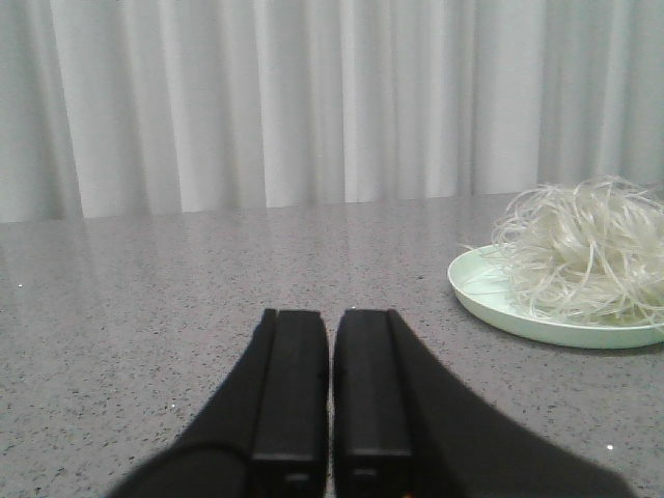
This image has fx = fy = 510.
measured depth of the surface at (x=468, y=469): 61 mm
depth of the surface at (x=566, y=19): 766 mm
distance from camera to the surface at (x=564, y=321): 356 mm
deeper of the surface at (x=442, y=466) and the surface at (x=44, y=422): the surface at (x=44, y=422)
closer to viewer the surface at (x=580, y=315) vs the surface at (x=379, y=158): the surface at (x=580, y=315)
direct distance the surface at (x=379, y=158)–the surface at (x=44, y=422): 599 mm
